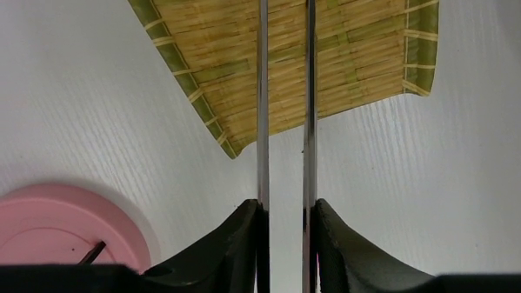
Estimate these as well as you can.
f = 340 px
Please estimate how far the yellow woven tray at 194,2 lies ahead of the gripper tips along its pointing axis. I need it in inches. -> 4.1 inches
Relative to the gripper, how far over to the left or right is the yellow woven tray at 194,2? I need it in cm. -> left by 5.0 centimetres
